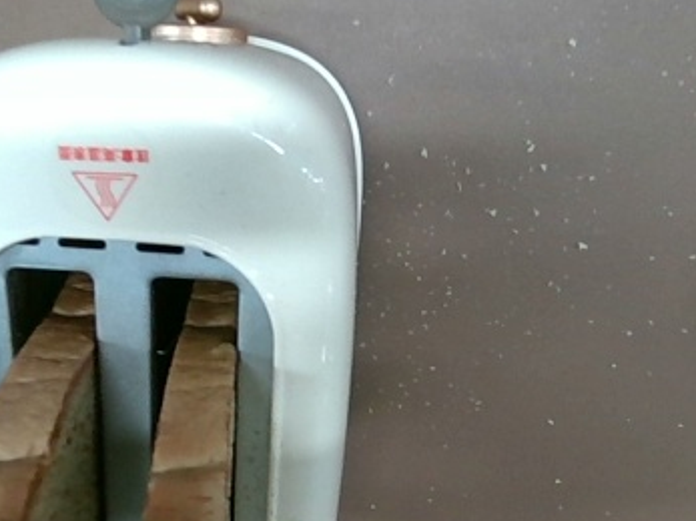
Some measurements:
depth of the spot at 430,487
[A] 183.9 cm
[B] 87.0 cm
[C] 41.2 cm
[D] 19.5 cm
[C] 41.2 cm
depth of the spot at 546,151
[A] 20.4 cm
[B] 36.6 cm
[B] 36.6 cm
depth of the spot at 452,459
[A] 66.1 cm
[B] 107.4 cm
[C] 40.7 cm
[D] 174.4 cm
[C] 40.7 cm
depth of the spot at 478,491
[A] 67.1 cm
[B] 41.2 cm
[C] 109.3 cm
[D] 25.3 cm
[B] 41.2 cm
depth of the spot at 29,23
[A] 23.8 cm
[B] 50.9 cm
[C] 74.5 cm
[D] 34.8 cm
[D] 34.8 cm
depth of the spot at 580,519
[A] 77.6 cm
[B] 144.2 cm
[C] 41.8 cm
[C] 41.8 cm
